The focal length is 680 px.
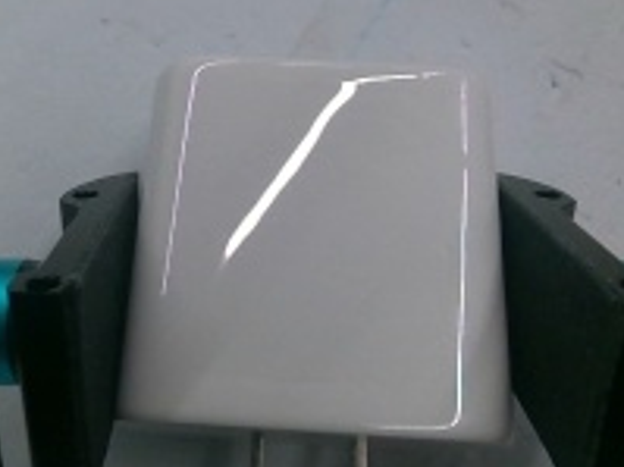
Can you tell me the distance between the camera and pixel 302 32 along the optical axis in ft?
0.42

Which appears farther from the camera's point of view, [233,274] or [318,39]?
[318,39]

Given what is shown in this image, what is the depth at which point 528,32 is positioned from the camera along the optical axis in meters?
0.13

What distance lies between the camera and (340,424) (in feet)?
0.23

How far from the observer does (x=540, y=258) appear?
7.8 centimetres

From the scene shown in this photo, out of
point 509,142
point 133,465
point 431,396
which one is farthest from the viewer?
point 509,142

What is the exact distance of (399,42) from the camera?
0.420ft

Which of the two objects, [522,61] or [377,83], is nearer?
[377,83]

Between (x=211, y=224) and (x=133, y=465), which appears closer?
(x=211, y=224)

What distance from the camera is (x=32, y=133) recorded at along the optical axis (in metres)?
0.12

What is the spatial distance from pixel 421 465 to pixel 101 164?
0.232ft

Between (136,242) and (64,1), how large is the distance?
0.07 metres

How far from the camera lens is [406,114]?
83 mm

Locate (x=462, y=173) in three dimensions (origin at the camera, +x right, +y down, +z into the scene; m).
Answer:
(0.017, -0.007, 0.081)

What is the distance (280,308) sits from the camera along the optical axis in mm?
74

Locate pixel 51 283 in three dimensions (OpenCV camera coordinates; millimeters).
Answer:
(-25, 5, 64)

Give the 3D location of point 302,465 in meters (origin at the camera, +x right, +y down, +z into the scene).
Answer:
(-0.002, 0.034, 0.101)

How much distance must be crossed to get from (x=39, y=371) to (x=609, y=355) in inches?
2.15

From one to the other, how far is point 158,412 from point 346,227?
29 millimetres

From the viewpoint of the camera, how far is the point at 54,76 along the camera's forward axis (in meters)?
0.12

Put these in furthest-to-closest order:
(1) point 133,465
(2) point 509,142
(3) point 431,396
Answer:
(2) point 509,142 → (1) point 133,465 → (3) point 431,396
